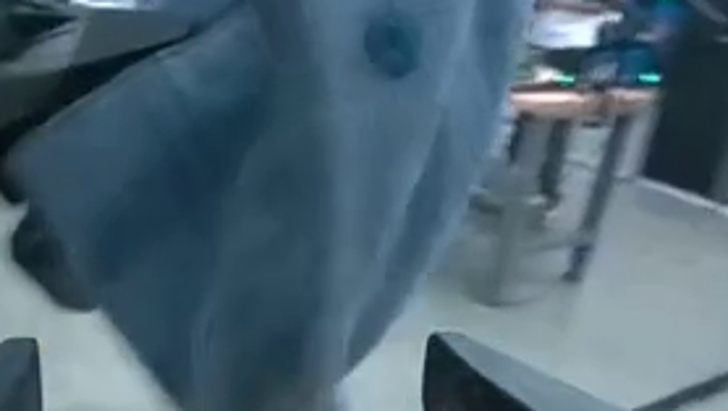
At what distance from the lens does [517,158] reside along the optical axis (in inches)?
133.95

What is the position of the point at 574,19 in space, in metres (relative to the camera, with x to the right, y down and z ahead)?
(0.799, -0.730, 3.647)

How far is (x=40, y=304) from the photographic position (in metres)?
2.787

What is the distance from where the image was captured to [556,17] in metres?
3.652

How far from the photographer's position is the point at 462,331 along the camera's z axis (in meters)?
3.207

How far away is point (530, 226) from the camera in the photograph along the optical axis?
11.729 ft

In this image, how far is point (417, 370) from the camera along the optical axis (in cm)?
289.9

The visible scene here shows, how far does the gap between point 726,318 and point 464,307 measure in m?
1.100

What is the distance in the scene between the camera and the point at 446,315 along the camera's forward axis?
10.831ft

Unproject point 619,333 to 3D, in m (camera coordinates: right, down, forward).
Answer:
(0.920, 0.482, 3.436)

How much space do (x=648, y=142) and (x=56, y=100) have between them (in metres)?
5.269

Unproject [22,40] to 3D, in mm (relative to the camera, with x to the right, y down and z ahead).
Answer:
(-106, -52, 253)

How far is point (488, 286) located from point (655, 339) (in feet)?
2.021

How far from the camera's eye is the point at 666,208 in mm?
5084

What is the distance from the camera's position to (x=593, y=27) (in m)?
3.647
